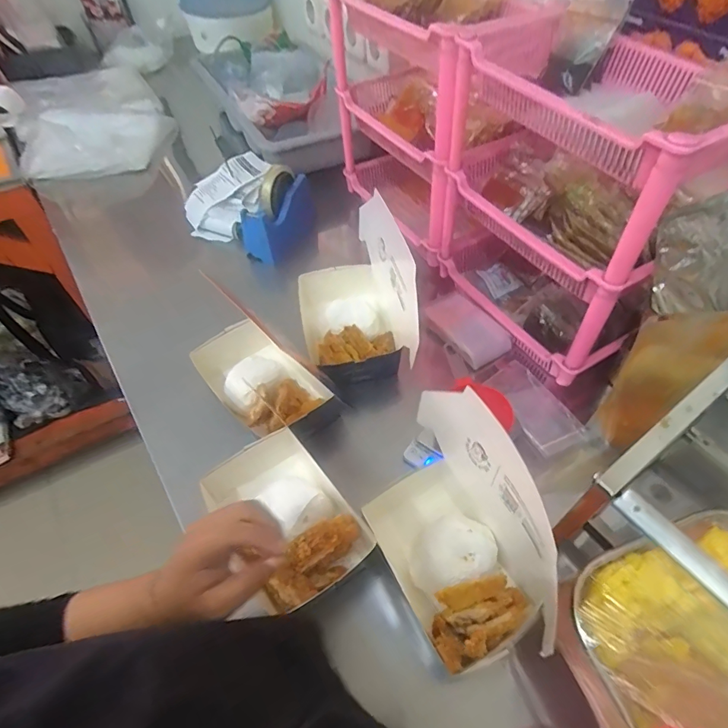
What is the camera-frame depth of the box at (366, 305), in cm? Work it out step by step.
Edge pixels: (374, 191), (374, 383)
True span parallel to the image plane ~ 27.2 cm
Apparent span = 383 - 191 = 192 px
Focal length ~ 440 px
Distance = focal length * true span / apparent span = 440 * 27.2 / 192 = 62.3 cm
